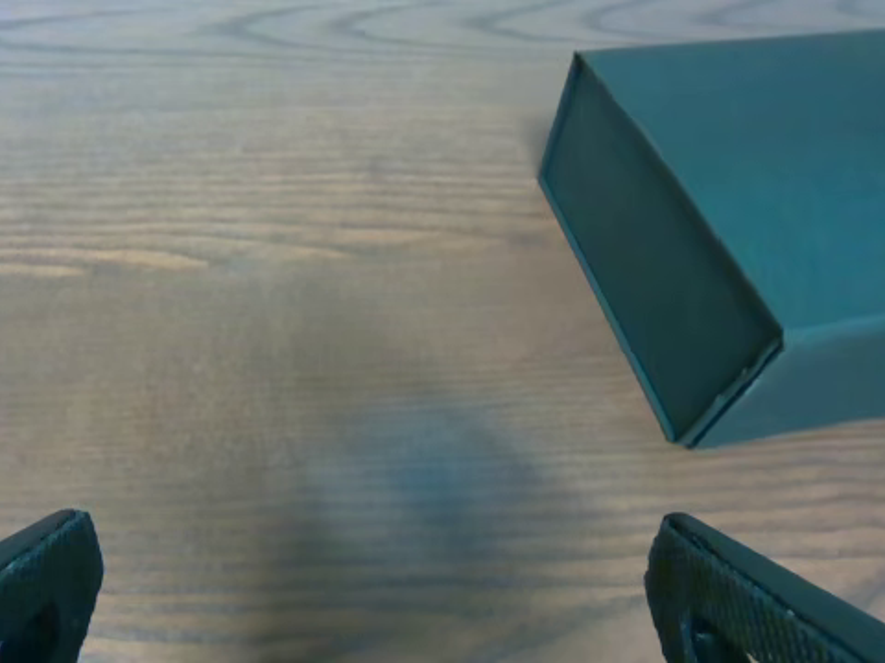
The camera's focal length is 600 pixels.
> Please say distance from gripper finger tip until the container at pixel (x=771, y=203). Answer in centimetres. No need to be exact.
21 centimetres.
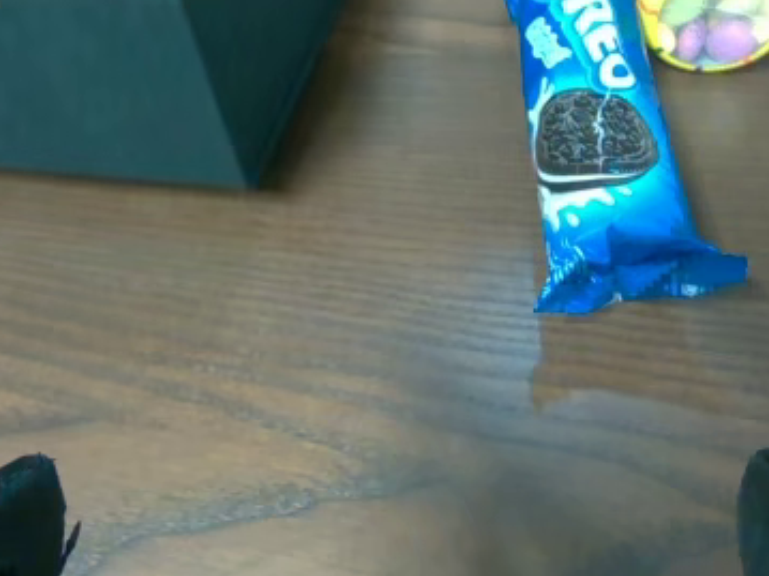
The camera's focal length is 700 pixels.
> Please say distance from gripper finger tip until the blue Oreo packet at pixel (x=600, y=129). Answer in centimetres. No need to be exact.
15 centimetres.
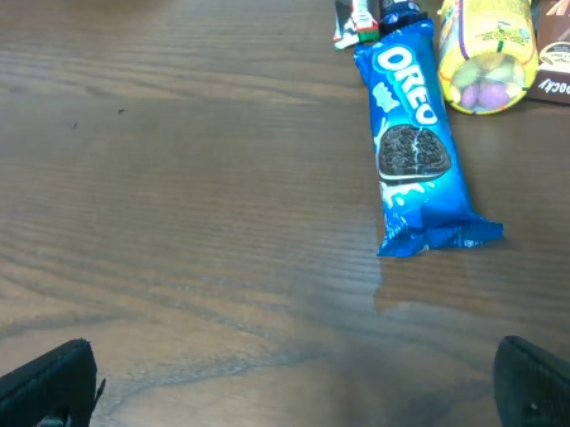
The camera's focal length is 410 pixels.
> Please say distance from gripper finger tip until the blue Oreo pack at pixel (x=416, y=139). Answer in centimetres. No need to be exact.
16 centimetres.
